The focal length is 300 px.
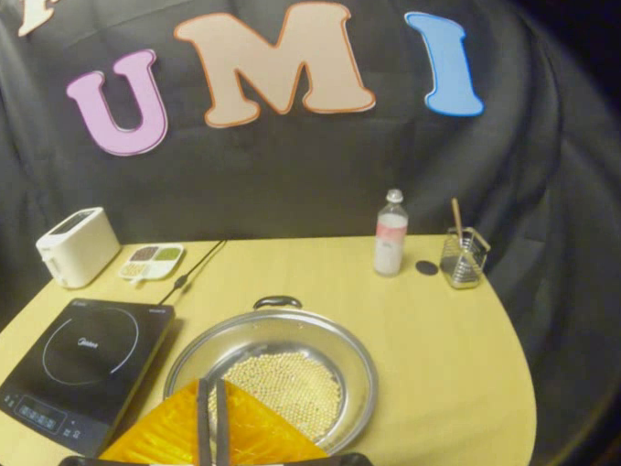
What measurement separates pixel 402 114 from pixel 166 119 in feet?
1.748

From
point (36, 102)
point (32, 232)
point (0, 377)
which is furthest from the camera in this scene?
point (32, 232)

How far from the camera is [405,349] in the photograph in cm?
45.0

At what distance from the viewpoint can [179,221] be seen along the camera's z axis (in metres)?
0.723

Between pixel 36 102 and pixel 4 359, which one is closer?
pixel 4 359

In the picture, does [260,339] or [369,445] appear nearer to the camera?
[369,445]

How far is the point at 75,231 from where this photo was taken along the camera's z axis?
54.9 centimetres

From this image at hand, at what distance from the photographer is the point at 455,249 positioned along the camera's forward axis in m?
0.594

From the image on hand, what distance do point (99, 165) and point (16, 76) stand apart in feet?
1.392

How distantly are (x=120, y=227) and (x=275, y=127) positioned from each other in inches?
21.11

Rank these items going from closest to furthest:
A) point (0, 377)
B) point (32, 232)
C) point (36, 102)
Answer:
1. point (0, 377)
2. point (36, 102)
3. point (32, 232)

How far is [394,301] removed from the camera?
56.4 cm

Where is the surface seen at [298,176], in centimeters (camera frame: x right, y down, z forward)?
(-2.2, -14.9, 67.8)

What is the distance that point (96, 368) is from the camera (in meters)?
0.312

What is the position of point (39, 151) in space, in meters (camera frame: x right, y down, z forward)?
(-0.696, -0.292, 0.516)

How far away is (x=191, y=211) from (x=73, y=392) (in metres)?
0.563

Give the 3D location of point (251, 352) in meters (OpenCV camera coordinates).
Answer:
(-0.083, 0.214, 0.421)

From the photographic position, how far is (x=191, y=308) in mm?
538

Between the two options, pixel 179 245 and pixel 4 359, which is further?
pixel 179 245

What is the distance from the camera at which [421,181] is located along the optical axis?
70.1 centimetres

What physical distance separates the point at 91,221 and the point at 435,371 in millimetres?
859

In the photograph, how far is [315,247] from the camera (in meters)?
0.758

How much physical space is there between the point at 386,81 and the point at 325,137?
213 millimetres
